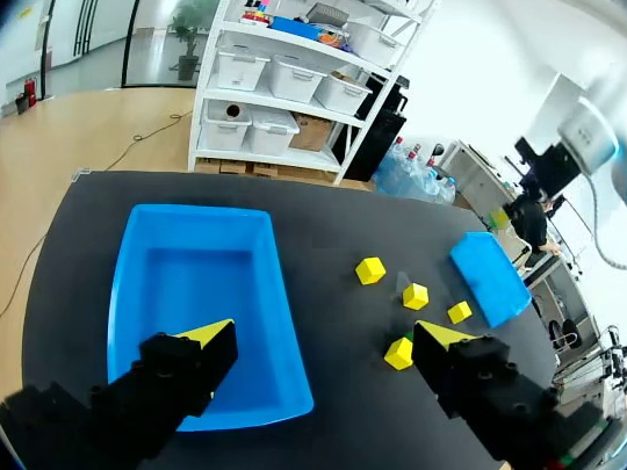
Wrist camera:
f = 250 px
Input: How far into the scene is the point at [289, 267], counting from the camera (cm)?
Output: 34.1 centimetres from the camera.
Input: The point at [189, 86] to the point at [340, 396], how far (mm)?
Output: Best guess: 3098 millimetres.
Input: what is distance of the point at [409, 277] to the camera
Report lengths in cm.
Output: I'd estimate 42.0 centimetres.
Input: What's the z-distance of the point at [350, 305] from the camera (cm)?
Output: 33.5 centimetres from the camera.
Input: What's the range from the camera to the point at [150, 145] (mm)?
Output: The point at [150, 145] sits about 1393 millimetres away.
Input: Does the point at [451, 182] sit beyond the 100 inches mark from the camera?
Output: no
